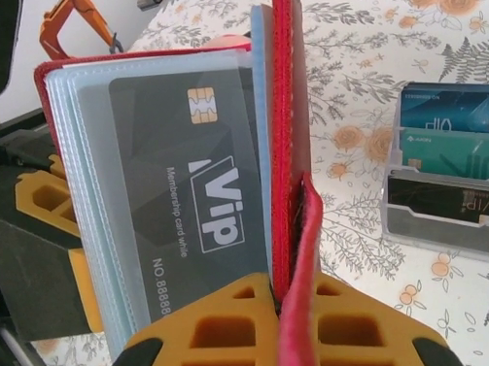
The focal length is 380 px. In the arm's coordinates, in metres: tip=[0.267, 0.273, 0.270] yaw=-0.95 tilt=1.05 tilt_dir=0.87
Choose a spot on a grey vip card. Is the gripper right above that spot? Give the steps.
Grey vip card: pixel (182, 123)
Where the gripper would land: (414, 353)
Gap right in the picture ≈ -0.028 m
Gap up in the picture ≈ 0.049 m
Picture right, in the arm's axes = (cos(yaw), sin(yaw)) = (cos(-0.95), sin(-0.95)) = (0.582, -0.813)
Picture up, in the arm's axes = (-sin(yaw), cos(yaw)) = (0.813, 0.582)
Move = gap right × picture right + gap up × picture up = -0.028 × (0.582, -0.813) + 0.049 × (0.813, 0.582) = (0.024, 0.051) m
Target = tip + move = (0.267, 0.273) + (0.024, 0.051) = (0.291, 0.324) m
Length of the move = √(0.024² + 0.051²) = 0.056 m
Lined up (within 0.02 m)? 0.056 ≥ 0.02, so no
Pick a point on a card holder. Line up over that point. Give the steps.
Card holder: pixel (436, 209)
Where the gripper would land: (414, 353)
Gap right in the picture ≈ 0.039 m
Gap up in the picture ≈ 0.099 m
Picture right, in the arm's axes = (cos(yaw), sin(yaw)) = (cos(-0.95), sin(-0.95)) = (0.582, -0.813)
Picture up, in the arm's axes = (-sin(yaw), cos(yaw)) = (0.813, 0.582)
Move = gap right × picture right + gap up × picture up = 0.039 × (0.582, -0.813) + 0.099 × (0.813, 0.582) = (0.103, 0.026) m
Target = tip + move = (0.267, 0.273) + (0.103, 0.026) = (0.370, 0.299) m
Length of the move = √(0.103² + 0.026²) = 0.106 m
Lined up to begin with (within 0.02 m)? 0.106 ≥ 0.02, so no
